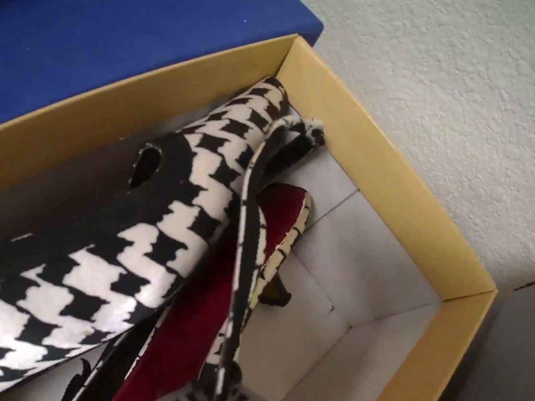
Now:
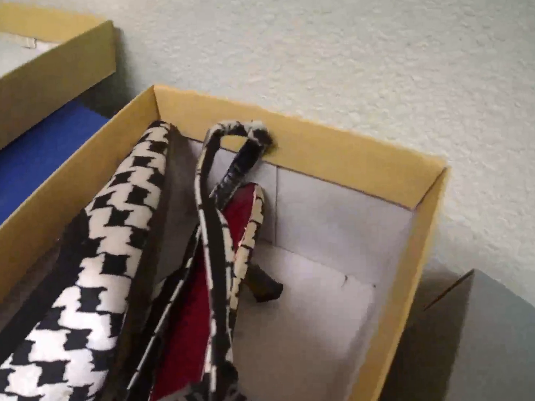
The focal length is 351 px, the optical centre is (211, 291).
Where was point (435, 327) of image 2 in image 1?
out of view
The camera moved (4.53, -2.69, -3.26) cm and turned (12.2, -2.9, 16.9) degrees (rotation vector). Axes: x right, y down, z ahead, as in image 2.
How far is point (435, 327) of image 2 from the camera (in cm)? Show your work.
Match in image 1: out of view, so can't triangulate
Estimated depth ≈ 16.4 cm
